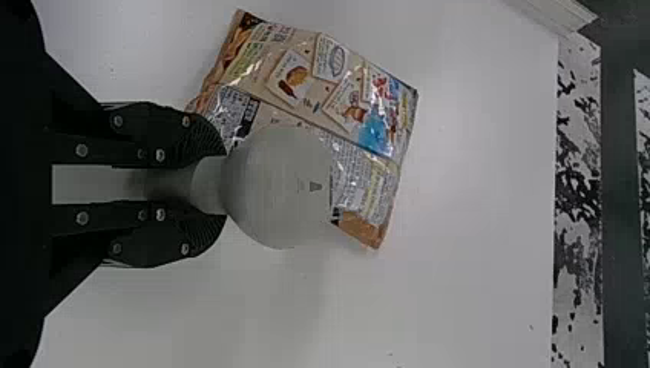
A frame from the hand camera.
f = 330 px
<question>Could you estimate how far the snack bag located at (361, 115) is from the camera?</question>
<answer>Approx. 289 mm</answer>
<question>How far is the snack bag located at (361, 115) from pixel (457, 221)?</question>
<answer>Approx. 170 mm</answer>
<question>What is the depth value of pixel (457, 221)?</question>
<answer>Approx. 365 mm</answer>
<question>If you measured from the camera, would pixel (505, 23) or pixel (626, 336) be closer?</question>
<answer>Pixel (505, 23)</answer>
